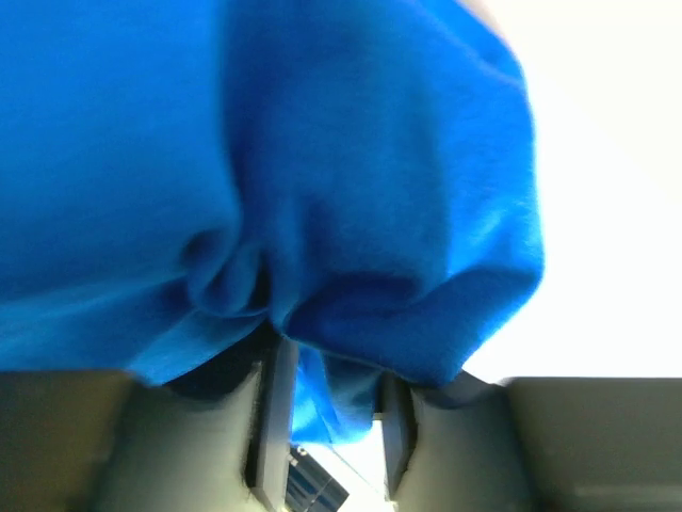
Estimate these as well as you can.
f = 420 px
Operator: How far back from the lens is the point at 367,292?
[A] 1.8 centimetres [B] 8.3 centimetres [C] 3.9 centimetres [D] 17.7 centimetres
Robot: B
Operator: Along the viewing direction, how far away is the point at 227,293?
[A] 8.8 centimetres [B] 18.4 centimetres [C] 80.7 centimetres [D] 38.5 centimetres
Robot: A
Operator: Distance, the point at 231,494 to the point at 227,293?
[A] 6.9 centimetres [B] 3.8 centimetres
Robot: B
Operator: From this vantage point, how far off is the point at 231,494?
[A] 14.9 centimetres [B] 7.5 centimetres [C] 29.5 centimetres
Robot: B
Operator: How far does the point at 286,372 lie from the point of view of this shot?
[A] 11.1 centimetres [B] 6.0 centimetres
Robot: A
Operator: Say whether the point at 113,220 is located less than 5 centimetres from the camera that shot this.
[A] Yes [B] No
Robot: B
